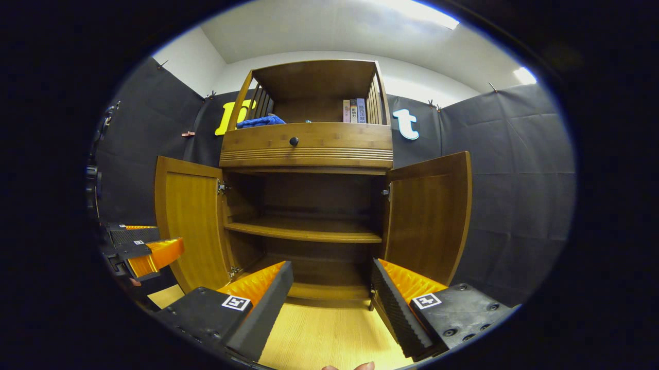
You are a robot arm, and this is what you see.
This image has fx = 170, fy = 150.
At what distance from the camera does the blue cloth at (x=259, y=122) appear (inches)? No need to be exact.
About 20 in
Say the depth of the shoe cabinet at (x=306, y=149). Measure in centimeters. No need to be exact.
About 45 cm
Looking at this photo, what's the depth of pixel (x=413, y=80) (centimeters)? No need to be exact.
About 109 cm
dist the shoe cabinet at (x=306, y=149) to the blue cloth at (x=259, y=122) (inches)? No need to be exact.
About 9 in
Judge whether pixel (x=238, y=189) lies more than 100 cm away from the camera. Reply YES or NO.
NO
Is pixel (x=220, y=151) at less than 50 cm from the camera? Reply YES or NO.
NO
